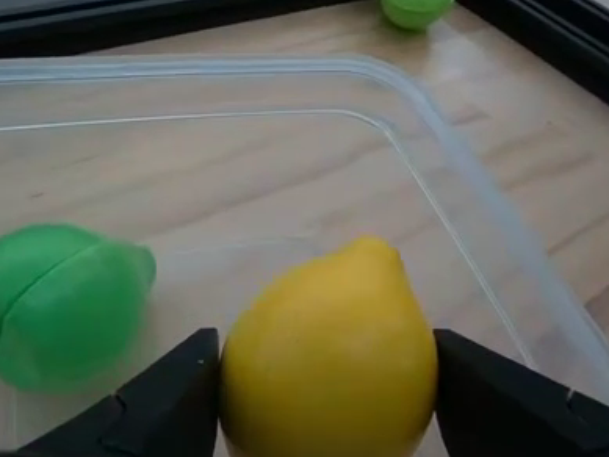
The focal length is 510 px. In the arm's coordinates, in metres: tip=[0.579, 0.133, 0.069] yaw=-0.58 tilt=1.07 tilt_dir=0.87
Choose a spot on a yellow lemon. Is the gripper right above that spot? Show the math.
Yellow lemon: at (326, 382)
Where the gripper would land: (326, 359)
Error right in the picture ~ -0.007 m
Error up in the picture ~ -0.018 m
Picture right, in the arm's axes = (cos(yaw), sin(yaw)) = (cos(-0.58), sin(-0.58)) = (0.836, -0.548)
Picture up, in the arm's axes = (-sin(yaw), cos(yaw)) = (0.548, 0.836)
Move = error right * picture right + error up * picture up = -0.007 * (0.836, -0.548) + (-0.018) * (0.548, 0.836) = (-0.016, -0.011) m
New position = tip + move = (0.579, 0.133) + (-0.016, -0.011) = (0.563, 0.122) m
Length of the move = sqrt((-0.016)**2 + (-0.011)**2) = 0.019 m
Lined up (within 0.02 m)? 0.019 < 0.02, so yes
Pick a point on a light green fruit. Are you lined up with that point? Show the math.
Light green fruit: at (49, 304)
Where the gripper would land: (326, 359)
Error right in the picture ~ -0.065 m
Error up in the picture ~ 0.019 m
Picture right, in the arm's axes = (cos(yaw), sin(yaw)) = (cos(-0.58), sin(-0.58)) = (0.836, -0.548)
Picture up, in the arm's axes = (-sin(yaw), cos(yaw)) = (0.548, 0.836)
Move = error right * picture right + error up * picture up = -0.065 * (0.836, -0.548) + 0.019 * (0.548, 0.836) = (-0.044, 0.052) m
New position = tip + move = (0.579, 0.133) + (-0.044, 0.052) = (0.535, 0.185) m
Length of the move = sqrt((-0.044)**2 + 0.052**2) = 0.068 m
Lined up (within 0.02 m)? 0.068 >= 0.02, so no
